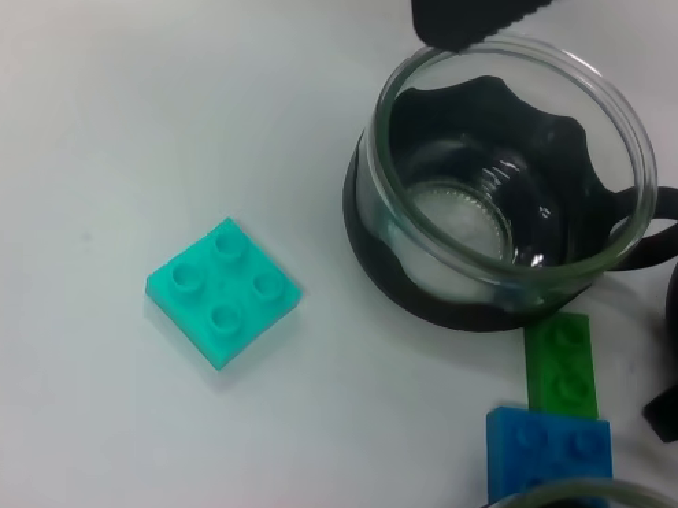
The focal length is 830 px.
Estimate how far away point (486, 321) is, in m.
0.221
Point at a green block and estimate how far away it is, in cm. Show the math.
Position in the image: (560, 377)
Edge pixels: (526, 370), (592, 364)
Span in pixels = √((592 - 526)² + (370 - 364)²) = 66 px
Actual span ≈ 1.8 cm
Depth = focal length × actual span / span in pixels = 830 × 1.8 / 66 = 22.6 cm
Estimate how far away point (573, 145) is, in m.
0.230
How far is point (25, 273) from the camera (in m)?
0.228
